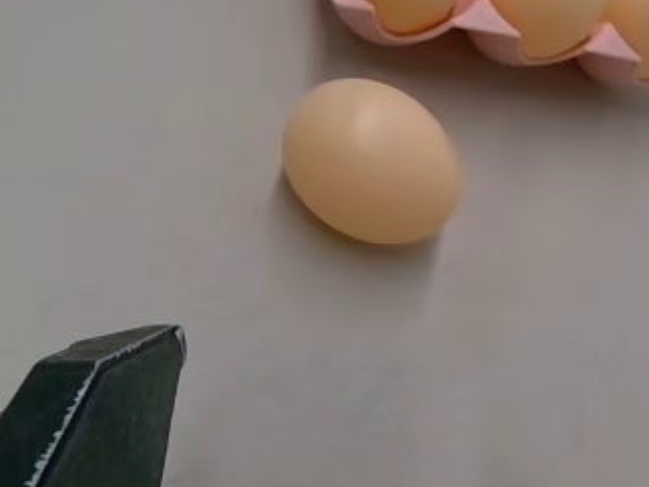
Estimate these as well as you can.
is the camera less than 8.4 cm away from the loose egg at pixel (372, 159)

no

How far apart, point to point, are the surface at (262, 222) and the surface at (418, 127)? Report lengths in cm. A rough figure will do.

around 5 cm

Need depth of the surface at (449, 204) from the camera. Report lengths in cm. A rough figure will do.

around 20 cm

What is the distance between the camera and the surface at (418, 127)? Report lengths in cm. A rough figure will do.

around 20 cm

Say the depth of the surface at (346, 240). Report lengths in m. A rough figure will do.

around 0.21 m

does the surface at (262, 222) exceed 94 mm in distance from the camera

yes

